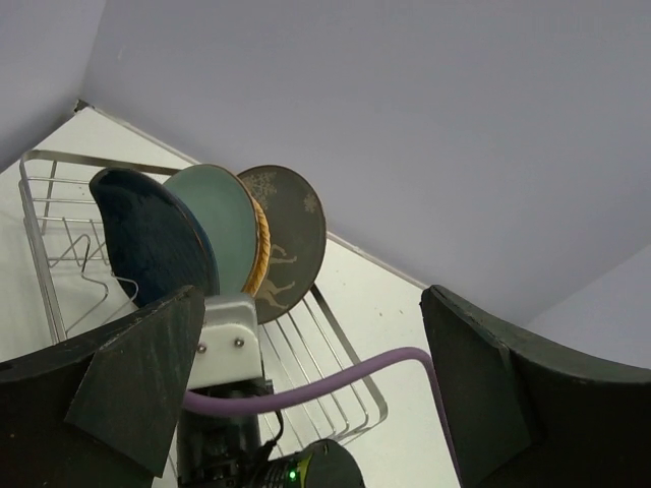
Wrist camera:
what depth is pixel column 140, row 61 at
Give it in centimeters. Around 67.8 centimeters.
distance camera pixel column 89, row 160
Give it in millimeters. Around 455 millimeters.
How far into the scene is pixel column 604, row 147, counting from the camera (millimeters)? Around 779 millimeters.
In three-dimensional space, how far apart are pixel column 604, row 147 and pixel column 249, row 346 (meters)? Around 0.854 meters.
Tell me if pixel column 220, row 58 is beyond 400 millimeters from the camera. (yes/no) Yes.
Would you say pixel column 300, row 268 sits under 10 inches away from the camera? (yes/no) No.
